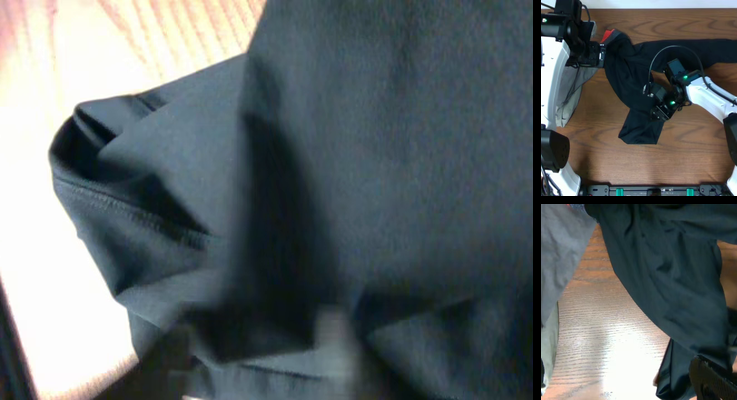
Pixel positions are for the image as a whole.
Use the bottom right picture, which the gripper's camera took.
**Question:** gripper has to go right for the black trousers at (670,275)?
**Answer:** Yes

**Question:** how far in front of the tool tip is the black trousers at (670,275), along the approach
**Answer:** 8.3 inches forward.

